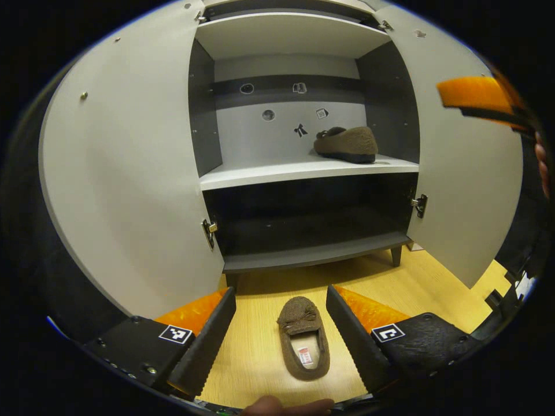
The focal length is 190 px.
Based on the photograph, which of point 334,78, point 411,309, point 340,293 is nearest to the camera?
point 340,293

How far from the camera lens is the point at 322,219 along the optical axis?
463 millimetres

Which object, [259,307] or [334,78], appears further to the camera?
[334,78]

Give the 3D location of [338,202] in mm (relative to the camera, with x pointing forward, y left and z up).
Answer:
(550, -189, 20)

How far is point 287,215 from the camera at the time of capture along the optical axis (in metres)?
0.508

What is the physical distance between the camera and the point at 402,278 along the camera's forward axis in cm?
33.1

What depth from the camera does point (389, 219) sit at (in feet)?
1.334

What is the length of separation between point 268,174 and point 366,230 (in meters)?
0.265

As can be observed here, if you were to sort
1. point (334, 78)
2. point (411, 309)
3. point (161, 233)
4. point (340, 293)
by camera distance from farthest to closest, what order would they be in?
point (334, 78)
point (411, 309)
point (161, 233)
point (340, 293)

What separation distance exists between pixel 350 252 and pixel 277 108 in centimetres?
48.5

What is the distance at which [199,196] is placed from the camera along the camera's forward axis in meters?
0.283

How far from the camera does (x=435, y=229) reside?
0.824ft

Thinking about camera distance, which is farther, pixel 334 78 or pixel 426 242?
pixel 334 78

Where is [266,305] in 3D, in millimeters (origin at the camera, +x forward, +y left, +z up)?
(335, 26, -231)

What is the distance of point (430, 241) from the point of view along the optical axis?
263 mm

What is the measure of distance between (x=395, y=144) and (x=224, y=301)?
489mm

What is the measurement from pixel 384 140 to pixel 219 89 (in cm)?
51.6

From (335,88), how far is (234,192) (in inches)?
19.71

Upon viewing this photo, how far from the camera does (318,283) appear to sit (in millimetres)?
379

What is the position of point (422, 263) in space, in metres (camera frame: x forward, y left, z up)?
(0.355, -0.380, -0.168)

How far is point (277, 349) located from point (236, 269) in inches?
7.53

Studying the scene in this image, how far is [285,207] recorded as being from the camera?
1.781 ft

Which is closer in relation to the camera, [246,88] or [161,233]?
[161,233]
